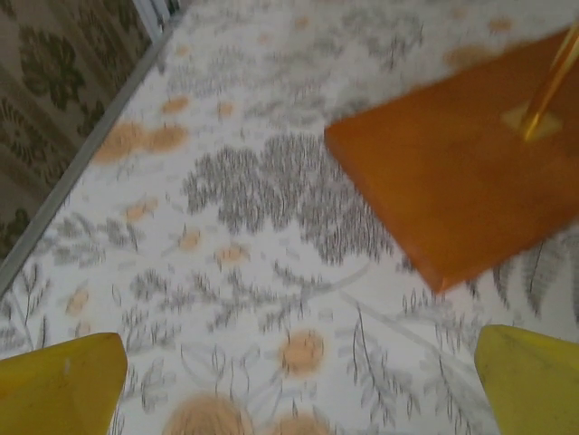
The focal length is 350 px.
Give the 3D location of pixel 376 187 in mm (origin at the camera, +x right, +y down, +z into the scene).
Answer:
(46, -17, 192)

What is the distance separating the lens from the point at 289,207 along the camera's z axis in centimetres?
21.3

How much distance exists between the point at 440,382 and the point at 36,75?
0.370 m

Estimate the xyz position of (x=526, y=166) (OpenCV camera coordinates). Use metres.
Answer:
(0.125, -0.028, 0.186)

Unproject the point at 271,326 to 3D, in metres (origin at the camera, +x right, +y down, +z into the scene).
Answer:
(-0.010, 0.053, 0.173)

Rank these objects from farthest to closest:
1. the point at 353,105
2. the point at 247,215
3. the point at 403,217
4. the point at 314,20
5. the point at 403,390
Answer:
the point at 314,20 → the point at 353,105 → the point at 247,215 → the point at 403,217 → the point at 403,390

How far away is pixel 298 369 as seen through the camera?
160mm

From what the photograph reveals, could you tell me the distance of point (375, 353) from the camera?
0.159 metres

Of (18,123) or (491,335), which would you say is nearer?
(491,335)

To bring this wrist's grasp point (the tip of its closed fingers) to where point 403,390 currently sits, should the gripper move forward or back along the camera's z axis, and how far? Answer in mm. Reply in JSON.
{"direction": "forward", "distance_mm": 56}

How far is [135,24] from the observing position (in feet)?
1.366

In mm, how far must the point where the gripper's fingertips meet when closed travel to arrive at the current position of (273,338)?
80

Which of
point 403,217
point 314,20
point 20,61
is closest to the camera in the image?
point 403,217

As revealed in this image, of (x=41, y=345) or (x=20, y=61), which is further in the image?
(x=20, y=61)

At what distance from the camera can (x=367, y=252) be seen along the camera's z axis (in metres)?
0.188

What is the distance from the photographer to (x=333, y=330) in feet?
0.550

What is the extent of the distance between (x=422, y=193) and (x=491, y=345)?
0.111 meters

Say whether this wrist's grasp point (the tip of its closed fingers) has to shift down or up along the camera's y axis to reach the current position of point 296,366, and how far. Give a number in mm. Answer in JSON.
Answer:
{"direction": "down", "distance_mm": 34}

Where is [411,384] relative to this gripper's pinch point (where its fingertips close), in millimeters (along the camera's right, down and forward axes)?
(49, 37, 57)

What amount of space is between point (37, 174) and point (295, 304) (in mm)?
268

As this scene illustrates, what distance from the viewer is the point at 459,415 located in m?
0.142

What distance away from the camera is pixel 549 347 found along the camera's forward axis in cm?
7.5

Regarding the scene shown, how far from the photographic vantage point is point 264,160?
0.783 ft

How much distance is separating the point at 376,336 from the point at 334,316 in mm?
22

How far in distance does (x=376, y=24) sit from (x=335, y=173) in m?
0.181

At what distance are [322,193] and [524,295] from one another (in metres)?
0.116
